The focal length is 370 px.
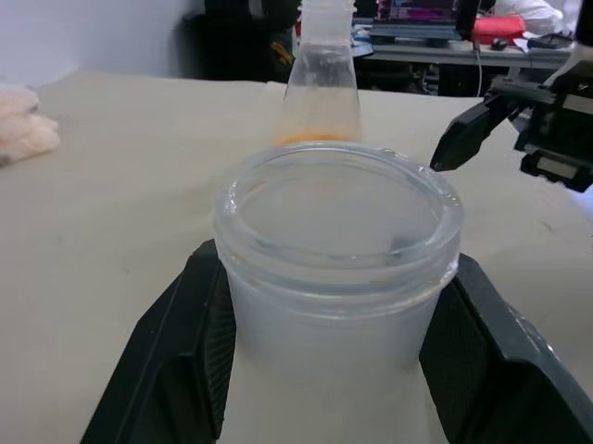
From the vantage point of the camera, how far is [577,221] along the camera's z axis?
0.33 metres

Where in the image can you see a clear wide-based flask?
[320,88]

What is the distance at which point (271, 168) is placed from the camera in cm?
8.7

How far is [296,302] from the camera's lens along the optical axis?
2.42 inches

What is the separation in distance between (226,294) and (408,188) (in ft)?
0.15

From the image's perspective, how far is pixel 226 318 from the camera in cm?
7.1

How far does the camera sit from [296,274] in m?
0.06

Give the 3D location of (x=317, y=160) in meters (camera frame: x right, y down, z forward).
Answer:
(0.005, -0.015, 0.090)

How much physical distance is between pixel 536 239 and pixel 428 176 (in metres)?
0.28

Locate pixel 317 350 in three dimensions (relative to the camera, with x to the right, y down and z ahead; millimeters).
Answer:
(4, 24, 68)

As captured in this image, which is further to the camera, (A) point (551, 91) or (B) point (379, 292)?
(A) point (551, 91)

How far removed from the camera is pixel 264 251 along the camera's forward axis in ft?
0.20

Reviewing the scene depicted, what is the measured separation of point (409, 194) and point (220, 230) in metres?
0.04

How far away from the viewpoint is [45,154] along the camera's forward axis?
0.43 metres

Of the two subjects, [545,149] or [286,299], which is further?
[545,149]

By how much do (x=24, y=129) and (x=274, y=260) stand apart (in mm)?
466

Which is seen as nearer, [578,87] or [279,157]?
[279,157]

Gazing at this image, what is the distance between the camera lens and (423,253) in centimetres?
6.3
